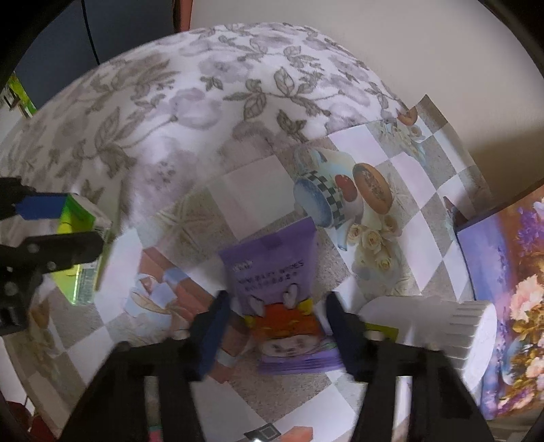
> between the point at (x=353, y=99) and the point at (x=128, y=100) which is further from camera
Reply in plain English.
The point at (x=353, y=99) is the more distant one.
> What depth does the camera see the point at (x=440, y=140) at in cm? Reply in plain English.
The depth is 20.4 cm.
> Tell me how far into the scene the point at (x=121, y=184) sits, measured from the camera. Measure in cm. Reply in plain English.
Somewhere near 13.0 cm.
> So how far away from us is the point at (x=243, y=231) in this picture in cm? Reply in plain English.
I'd say 14.5 cm.
